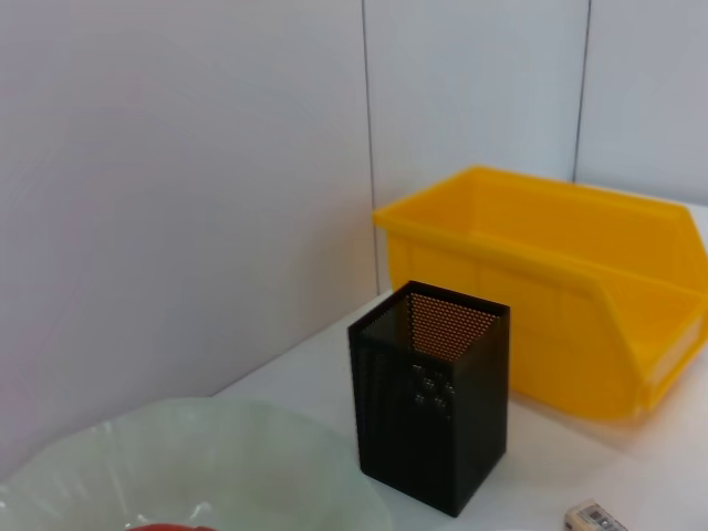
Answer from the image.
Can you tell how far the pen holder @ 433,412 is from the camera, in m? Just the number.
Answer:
0.374
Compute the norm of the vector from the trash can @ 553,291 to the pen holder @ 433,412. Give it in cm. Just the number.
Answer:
11.8
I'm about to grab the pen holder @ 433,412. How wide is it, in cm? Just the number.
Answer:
9.5
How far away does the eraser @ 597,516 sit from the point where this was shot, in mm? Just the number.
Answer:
382
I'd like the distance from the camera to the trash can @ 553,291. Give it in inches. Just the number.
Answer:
16.8
